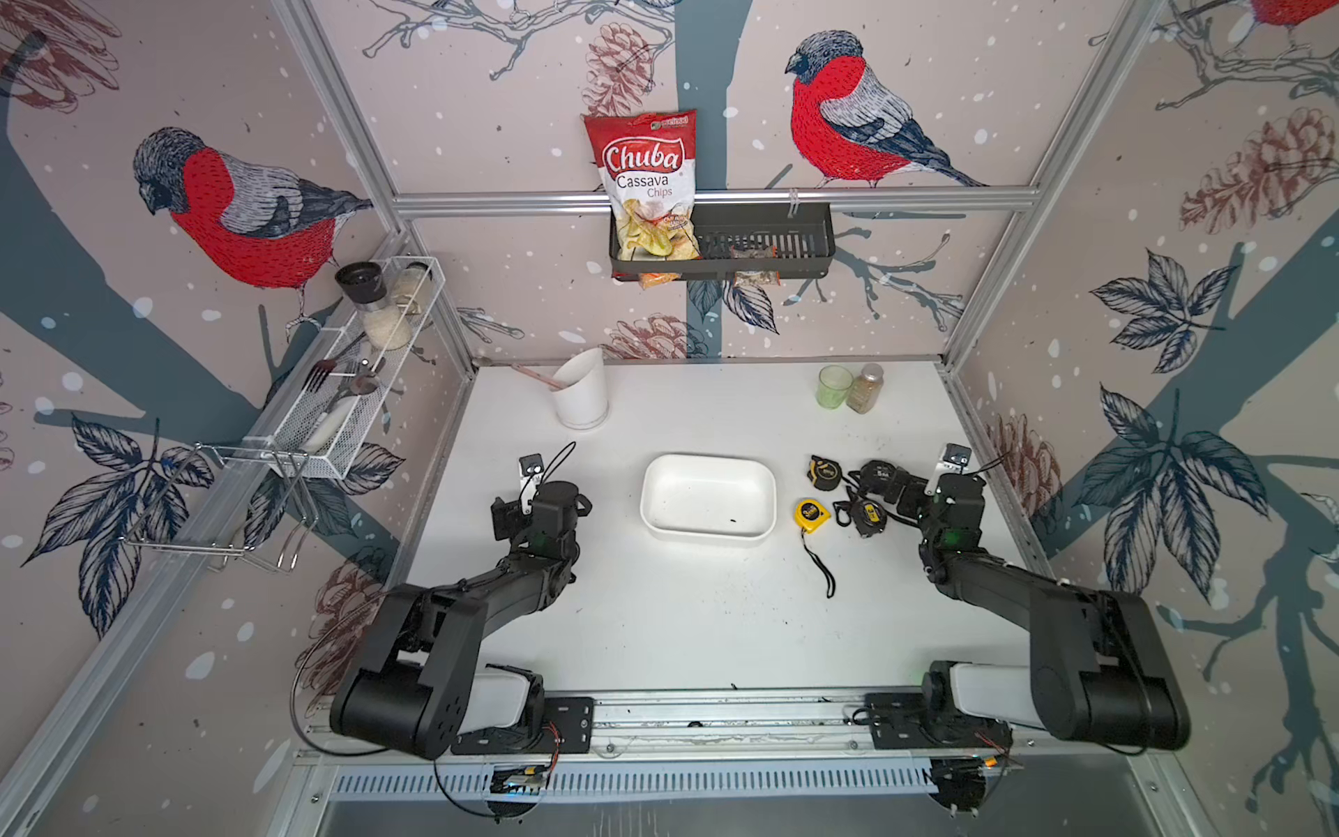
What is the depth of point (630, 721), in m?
0.763
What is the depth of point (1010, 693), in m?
0.537
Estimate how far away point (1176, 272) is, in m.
0.699
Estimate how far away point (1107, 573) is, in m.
0.828
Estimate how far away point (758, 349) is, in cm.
126.0
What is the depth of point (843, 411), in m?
1.138
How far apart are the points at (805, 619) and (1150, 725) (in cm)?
48.6
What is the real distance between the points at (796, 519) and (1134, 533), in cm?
51.3
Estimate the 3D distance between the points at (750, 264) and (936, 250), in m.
0.459
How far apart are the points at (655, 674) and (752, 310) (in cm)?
78.9
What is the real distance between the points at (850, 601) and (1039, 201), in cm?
80.8
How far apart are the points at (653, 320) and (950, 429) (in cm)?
71.3
